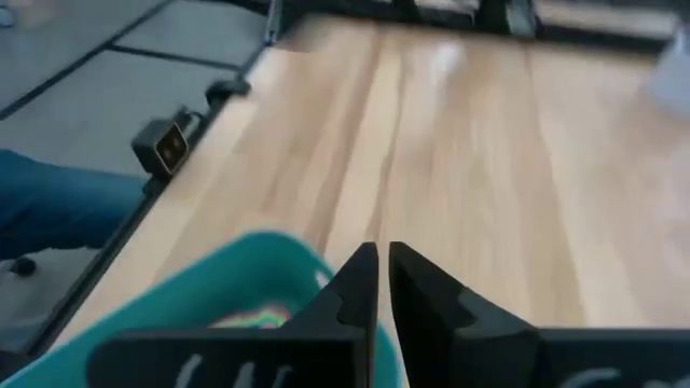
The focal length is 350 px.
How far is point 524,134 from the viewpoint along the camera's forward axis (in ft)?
1.44

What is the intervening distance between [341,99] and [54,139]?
1.72 metres

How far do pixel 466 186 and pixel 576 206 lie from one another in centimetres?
11.5

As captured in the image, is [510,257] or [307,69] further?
[307,69]

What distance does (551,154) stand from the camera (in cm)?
41.6

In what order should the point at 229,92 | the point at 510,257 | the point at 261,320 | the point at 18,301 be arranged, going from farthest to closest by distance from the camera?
the point at 18,301 → the point at 229,92 → the point at 510,257 → the point at 261,320

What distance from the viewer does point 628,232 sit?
347mm

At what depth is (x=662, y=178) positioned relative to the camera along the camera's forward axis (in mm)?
395

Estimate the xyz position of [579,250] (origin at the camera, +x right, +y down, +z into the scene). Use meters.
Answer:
(0.224, 0.052, 0.333)

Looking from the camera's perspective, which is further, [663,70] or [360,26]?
[360,26]

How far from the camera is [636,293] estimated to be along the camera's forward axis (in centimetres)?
30.6

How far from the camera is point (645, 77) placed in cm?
52.6

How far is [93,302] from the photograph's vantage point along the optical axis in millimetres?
291

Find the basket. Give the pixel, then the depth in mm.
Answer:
(205,291), 246 mm

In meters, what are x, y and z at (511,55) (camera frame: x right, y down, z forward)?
(0.267, -0.227, 0.560)

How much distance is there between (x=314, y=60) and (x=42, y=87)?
6.711ft

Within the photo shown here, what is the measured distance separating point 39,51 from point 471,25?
2.53m

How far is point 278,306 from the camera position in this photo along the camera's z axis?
28.7 cm
